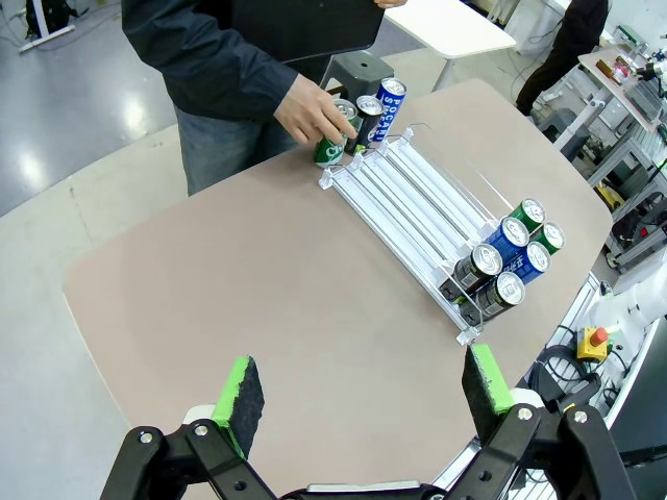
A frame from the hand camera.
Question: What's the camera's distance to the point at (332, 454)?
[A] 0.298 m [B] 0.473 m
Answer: [B] 0.473 m

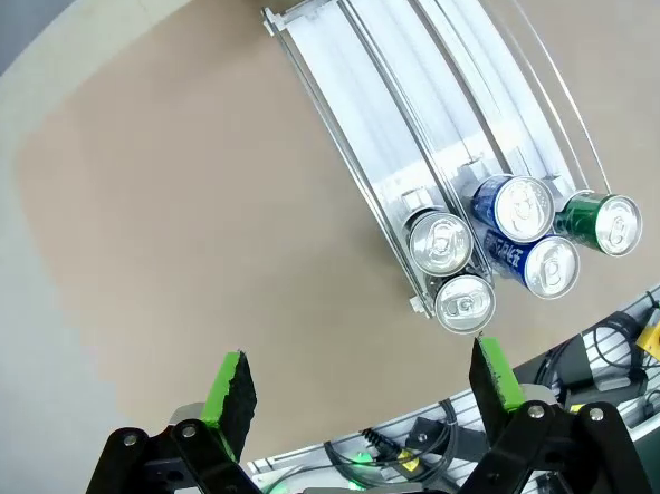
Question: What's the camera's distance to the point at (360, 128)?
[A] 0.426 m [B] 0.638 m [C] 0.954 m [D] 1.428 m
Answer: [A] 0.426 m

